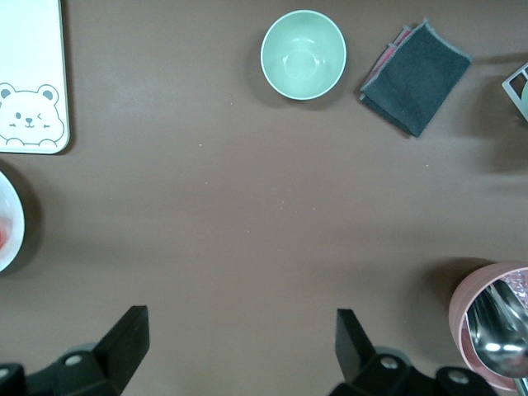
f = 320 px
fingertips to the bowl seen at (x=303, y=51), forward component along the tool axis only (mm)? 348
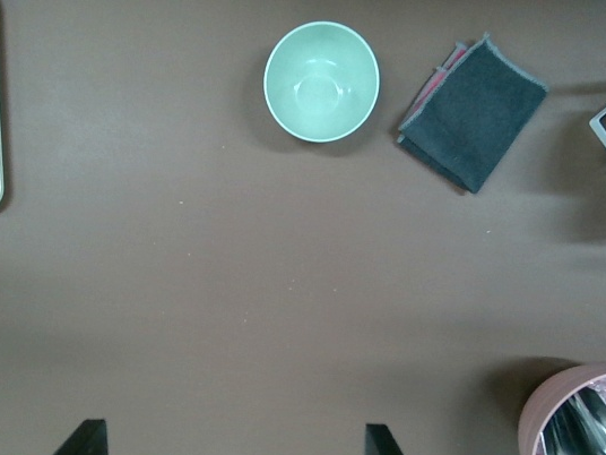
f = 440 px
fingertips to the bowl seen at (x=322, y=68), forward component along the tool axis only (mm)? 350
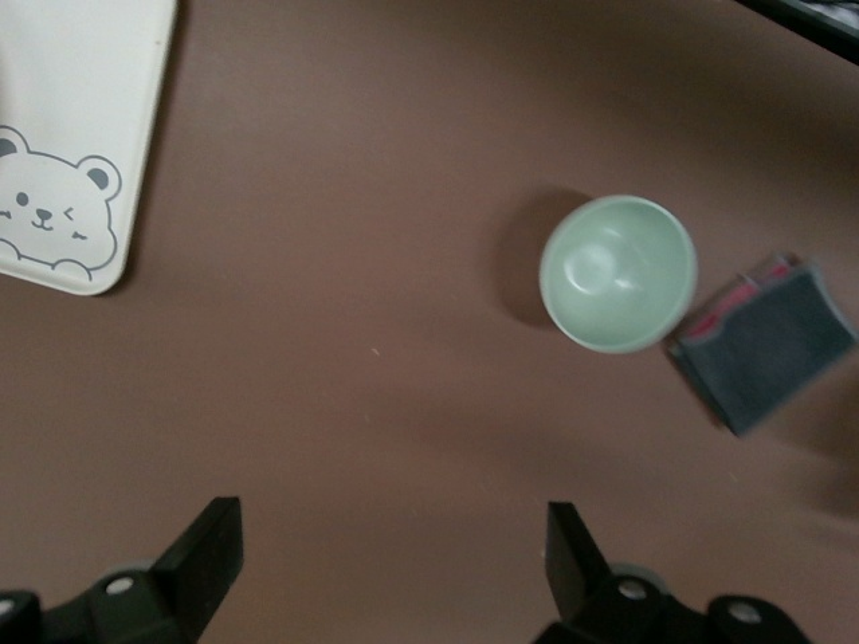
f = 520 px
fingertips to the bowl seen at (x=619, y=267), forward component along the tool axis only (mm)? 283
